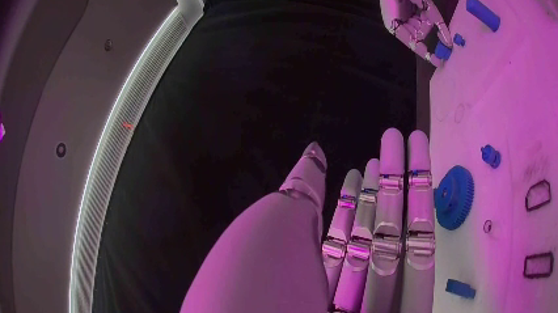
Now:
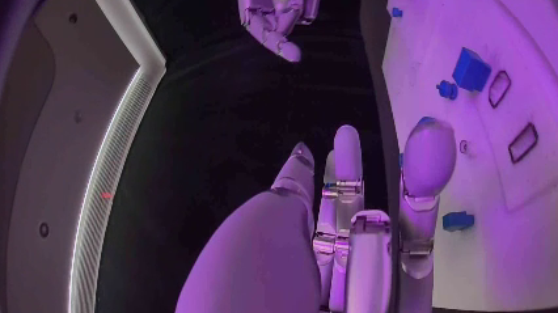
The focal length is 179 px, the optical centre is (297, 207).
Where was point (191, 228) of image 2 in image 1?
[208, 179]
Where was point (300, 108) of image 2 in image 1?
[336, 88]
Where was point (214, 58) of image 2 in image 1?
[255, 12]
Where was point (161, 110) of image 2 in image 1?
[194, 54]
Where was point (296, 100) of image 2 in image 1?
[333, 79]
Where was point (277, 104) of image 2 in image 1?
[313, 77]
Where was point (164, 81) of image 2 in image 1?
[200, 24]
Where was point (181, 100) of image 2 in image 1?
[215, 47]
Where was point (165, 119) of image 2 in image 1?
[197, 64]
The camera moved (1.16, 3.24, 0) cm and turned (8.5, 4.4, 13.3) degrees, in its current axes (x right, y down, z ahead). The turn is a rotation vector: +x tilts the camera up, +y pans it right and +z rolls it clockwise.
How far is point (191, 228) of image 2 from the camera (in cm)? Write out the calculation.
In image 1: (208, 179)
Lens distortion: too large to triangulate
Estimated depth ~ 67.7 cm
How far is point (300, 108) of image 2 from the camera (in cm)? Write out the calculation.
In image 1: (336, 88)
Lens distortion: too large to triangulate
Estimated depth ~ 72.1 cm
